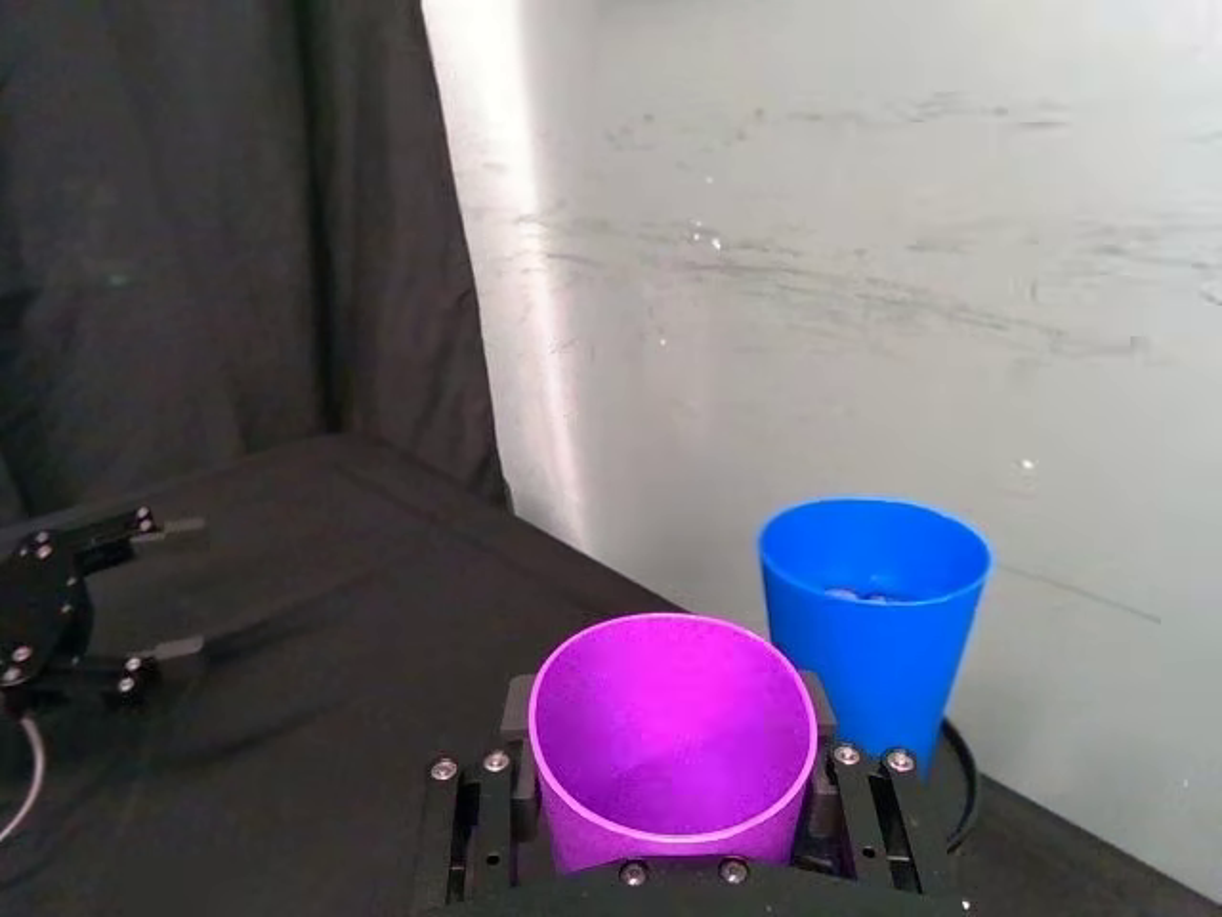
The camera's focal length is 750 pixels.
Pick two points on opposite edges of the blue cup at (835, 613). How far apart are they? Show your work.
Physical size ≈ 5.2 cm
Endpoints: (766, 592), (960, 651)
Size in pixels = √((960 − 766)² + (651 − 592)²) = 203 px
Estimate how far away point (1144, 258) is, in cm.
46.6
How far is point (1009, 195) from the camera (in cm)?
51.6
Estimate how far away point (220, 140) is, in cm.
70.7
